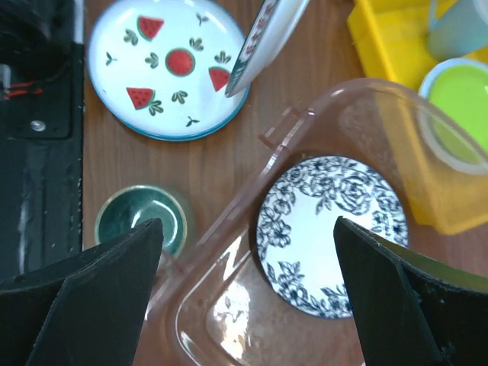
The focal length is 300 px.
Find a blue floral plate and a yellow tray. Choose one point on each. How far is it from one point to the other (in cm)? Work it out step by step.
Blue floral plate: pixel (324, 188), depth ≈ 41.8 cm
Yellow tray: pixel (447, 200), depth ≈ 36.0 cm
Gap across the image ≈ 13.7 cm
Depth gap = 41.8 − 36.0 = 5.8 cm
Total distance = √(gap across the image² + depth gap²) = √(13.7² + 5.8²) = 14.9 cm
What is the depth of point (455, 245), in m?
0.450
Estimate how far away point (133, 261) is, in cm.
11.2
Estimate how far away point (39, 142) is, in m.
0.369
